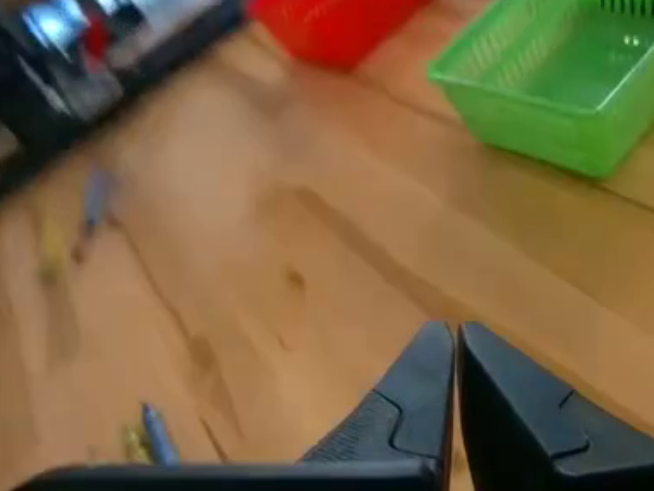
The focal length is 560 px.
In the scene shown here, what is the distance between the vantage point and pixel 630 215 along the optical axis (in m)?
0.250

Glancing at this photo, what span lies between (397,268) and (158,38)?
1.487ft

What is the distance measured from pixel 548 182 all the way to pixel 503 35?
9.7cm

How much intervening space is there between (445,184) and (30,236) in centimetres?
38.4

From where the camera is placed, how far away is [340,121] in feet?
1.381

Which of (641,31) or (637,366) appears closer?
(637,366)

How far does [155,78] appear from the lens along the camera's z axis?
0.615 metres

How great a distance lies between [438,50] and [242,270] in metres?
0.221

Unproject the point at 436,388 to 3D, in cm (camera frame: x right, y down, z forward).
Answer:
(1.5, 1.9, 7.4)

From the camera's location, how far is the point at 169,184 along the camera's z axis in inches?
18.72

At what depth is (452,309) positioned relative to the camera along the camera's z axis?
26.7cm

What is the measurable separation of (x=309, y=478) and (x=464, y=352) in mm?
60

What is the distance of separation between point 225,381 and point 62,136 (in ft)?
1.300

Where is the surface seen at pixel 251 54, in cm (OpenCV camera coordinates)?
(-7.2, -18.9, 57.2)

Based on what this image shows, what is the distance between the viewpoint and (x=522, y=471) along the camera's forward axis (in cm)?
6.4

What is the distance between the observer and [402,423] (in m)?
0.065

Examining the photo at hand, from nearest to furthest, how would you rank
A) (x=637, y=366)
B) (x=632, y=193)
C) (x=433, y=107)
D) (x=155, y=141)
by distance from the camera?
1. (x=637, y=366)
2. (x=632, y=193)
3. (x=433, y=107)
4. (x=155, y=141)

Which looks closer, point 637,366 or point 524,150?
point 637,366

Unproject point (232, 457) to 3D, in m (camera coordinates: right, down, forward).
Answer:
(-0.044, 0.102, 0.275)

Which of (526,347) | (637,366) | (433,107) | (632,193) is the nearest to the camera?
(637,366)

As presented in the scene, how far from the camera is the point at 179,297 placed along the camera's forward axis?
0.374 meters

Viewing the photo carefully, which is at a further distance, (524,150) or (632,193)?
(524,150)

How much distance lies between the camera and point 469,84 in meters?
0.276
